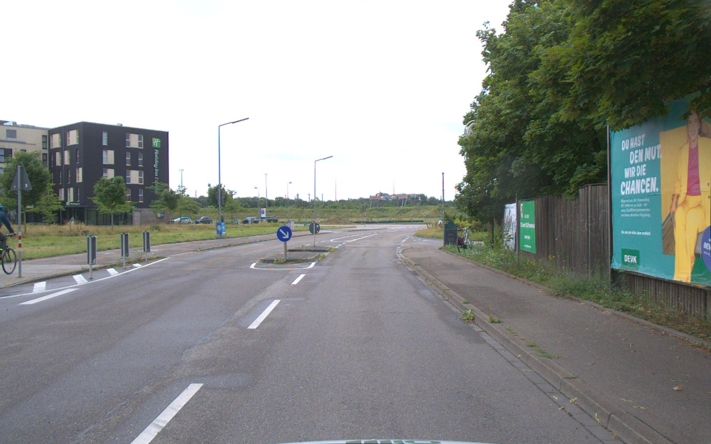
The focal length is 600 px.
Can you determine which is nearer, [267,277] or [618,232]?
[618,232]

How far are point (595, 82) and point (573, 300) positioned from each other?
17.5ft

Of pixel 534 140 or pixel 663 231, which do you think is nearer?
pixel 663 231

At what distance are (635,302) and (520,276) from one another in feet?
16.0

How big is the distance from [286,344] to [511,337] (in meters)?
2.82

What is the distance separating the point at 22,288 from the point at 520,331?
1243 centimetres

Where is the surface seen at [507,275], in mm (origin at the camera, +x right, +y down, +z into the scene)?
(3736, 1396, 15248)

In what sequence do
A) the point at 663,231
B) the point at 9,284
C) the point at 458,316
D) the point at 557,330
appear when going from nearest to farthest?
1. the point at 557,330
2. the point at 663,231
3. the point at 458,316
4. the point at 9,284

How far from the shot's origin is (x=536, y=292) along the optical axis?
11.7m

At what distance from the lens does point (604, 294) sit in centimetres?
1014

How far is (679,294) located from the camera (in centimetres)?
894

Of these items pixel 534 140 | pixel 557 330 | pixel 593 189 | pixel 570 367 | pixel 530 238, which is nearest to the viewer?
pixel 570 367

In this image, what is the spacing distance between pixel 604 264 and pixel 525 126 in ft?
13.1

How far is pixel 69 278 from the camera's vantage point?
680 inches

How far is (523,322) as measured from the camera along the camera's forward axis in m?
8.51

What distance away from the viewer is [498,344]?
7703mm

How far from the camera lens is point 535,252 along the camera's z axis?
17.9m

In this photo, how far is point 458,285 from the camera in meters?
13.4

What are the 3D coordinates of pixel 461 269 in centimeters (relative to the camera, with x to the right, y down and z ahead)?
(298, 144, 1774)

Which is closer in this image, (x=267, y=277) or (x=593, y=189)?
(x=593, y=189)

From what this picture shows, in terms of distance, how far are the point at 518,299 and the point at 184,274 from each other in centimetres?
1076

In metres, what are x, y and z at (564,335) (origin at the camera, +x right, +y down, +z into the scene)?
(2.57, 1.40, 7.54)

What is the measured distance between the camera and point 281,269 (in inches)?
763
